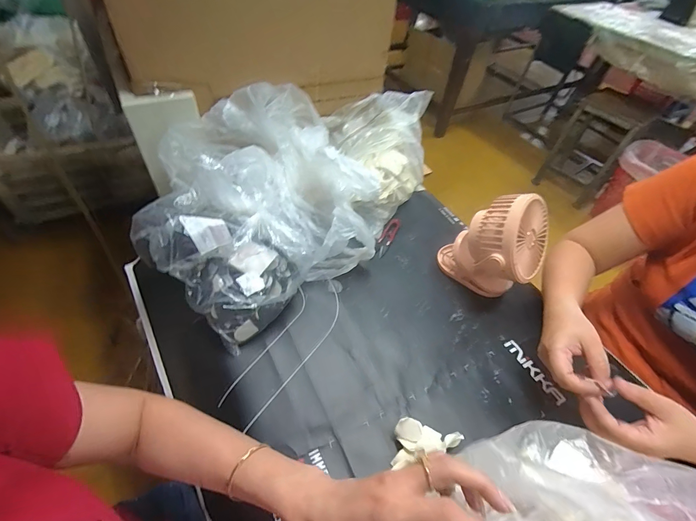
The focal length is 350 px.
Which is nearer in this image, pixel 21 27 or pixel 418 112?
pixel 418 112

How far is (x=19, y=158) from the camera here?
1.12m

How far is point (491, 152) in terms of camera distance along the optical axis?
6.550 feet

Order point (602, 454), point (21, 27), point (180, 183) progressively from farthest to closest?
point (21, 27) > point (180, 183) > point (602, 454)

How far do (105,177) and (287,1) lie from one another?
107.5cm

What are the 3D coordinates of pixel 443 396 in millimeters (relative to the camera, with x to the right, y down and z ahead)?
(126, 180, 457)

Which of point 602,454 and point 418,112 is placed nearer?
point 602,454

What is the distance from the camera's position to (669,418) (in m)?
0.37

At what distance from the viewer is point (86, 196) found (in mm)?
1321

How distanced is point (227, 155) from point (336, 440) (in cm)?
42.1

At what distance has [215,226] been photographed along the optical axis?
453 mm

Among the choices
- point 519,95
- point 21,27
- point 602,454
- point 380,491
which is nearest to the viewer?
point 380,491

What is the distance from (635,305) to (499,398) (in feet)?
1.11

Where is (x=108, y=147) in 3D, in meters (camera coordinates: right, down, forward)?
(-0.814, -0.385, 1.176)

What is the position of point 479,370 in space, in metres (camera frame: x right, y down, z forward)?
(0.184, 0.153, 0.483)

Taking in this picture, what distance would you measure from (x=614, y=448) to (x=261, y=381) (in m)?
0.39

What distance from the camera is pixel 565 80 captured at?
7.011 ft

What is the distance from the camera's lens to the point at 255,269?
1.568ft

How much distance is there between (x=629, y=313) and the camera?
598mm

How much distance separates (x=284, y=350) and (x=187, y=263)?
17.8cm

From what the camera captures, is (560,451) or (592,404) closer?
(560,451)

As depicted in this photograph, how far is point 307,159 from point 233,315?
27.5cm

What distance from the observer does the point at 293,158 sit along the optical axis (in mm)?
582
